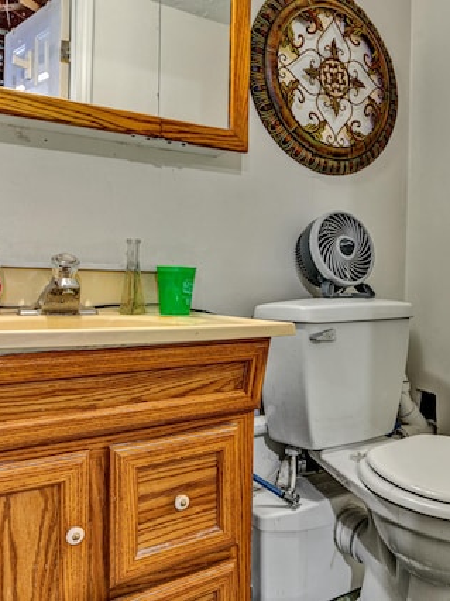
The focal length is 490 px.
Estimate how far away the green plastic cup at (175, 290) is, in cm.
114.4
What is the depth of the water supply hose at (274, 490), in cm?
126.5
